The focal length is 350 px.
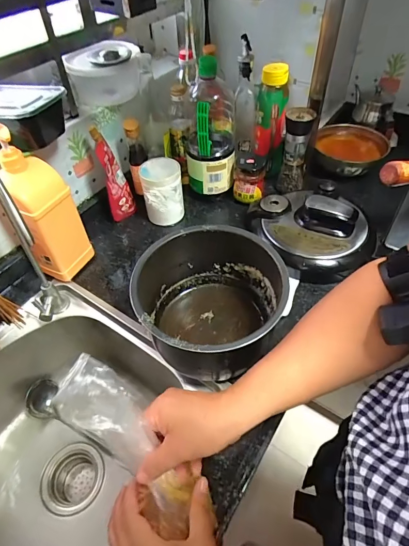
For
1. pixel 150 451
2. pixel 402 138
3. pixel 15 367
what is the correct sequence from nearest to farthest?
pixel 150 451
pixel 15 367
pixel 402 138

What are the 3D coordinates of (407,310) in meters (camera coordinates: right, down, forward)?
(0.172, 0.031, 0.305)

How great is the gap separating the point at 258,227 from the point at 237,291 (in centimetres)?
17.4

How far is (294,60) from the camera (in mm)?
822

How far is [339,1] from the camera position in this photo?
65.7cm

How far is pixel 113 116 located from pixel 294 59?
455 mm

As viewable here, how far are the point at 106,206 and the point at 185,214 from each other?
17.6cm

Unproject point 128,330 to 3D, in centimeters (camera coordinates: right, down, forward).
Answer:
(-13.2, 9.8, 60.9)

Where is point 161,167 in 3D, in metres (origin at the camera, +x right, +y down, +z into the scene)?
(-0.091, -0.226, 0.735)

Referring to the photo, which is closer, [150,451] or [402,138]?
[150,451]

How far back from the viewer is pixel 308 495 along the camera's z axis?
1.637 ft

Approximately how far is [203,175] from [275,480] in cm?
94.4

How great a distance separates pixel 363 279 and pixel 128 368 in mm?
515

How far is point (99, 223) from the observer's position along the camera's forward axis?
770 mm

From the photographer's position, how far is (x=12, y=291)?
0.653 meters

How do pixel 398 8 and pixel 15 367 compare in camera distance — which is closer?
pixel 15 367

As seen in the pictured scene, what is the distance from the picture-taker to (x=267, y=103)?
0.771 metres

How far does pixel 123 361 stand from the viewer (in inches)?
28.05

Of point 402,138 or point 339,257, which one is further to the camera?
point 402,138

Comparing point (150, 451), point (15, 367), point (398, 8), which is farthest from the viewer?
point (398, 8)

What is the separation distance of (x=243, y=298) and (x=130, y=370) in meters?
0.282

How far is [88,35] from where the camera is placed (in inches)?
24.29

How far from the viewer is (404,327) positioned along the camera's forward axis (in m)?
0.298
